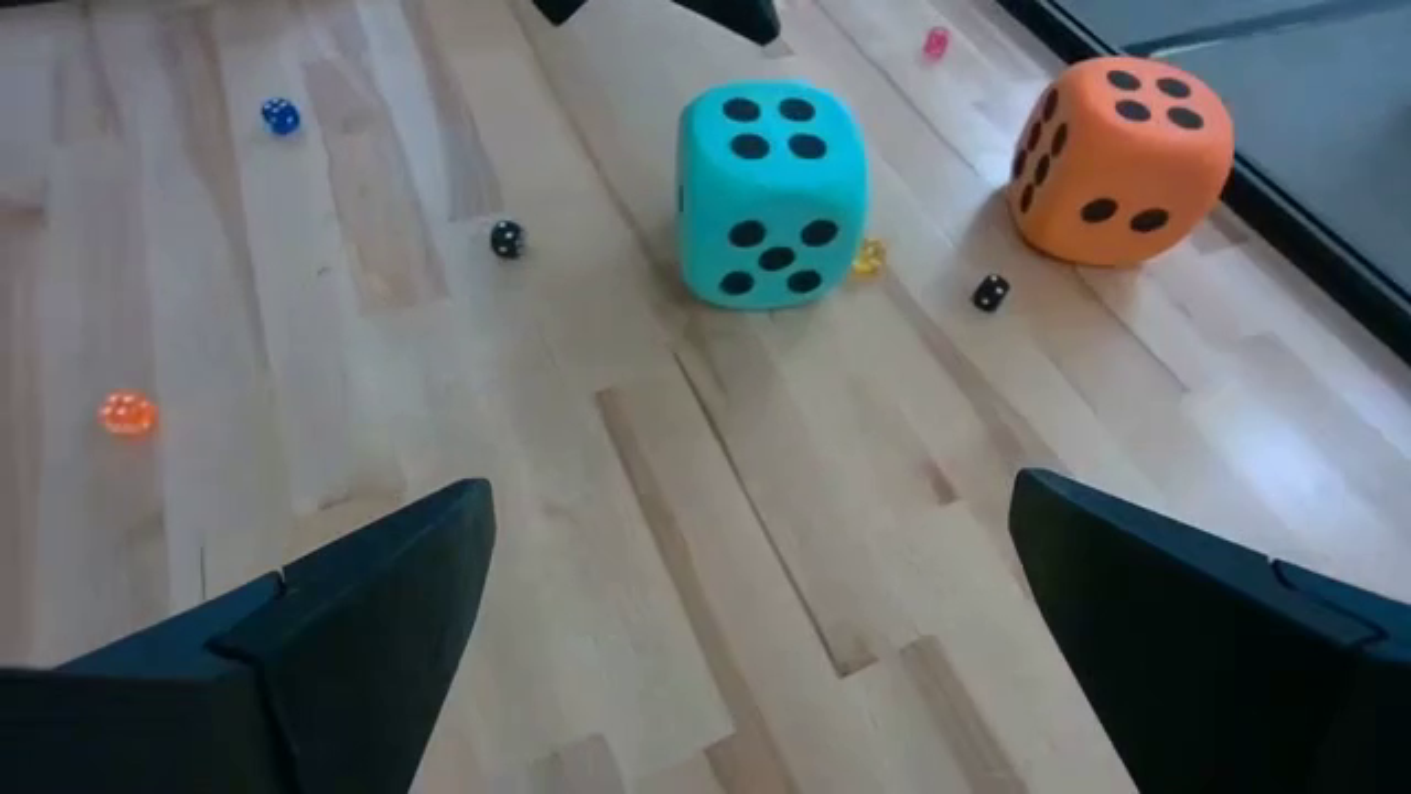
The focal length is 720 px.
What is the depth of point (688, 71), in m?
0.470
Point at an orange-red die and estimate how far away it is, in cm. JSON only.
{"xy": [1121, 162], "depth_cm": 34.2}
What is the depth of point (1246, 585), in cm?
7.0
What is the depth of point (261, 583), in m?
0.072
